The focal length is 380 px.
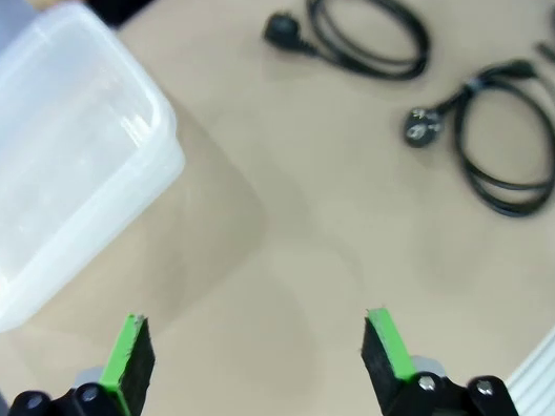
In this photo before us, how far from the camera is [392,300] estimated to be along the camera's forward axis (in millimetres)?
343

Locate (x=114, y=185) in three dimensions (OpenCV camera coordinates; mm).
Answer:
(-119, -17, 261)

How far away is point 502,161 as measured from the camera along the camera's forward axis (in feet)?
1.155

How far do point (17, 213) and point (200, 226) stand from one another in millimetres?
232

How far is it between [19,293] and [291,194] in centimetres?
26.5

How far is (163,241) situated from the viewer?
1.211 ft

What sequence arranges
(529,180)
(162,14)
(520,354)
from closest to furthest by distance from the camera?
(520,354), (529,180), (162,14)

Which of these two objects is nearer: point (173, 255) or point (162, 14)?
point (173, 255)

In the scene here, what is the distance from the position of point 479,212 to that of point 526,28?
0.259m

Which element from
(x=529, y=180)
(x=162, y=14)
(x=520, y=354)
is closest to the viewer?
(x=520, y=354)

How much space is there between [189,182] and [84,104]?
16.3cm

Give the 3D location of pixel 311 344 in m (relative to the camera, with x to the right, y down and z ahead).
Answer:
(0.033, 0.128, 0.343)

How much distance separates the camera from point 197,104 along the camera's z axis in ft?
1.275

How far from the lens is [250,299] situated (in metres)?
0.354

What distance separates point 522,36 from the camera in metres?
0.372

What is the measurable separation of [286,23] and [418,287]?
11.51 inches

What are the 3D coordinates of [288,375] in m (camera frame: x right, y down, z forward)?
(0.012, 0.160, 0.340)

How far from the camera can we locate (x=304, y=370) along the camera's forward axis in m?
0.340

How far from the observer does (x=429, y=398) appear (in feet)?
0.282

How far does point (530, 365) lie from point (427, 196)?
0.345m

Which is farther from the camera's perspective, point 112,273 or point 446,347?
point 112,273

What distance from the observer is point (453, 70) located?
371mm

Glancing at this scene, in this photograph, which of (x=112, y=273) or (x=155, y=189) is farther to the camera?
(x=112, y=273)
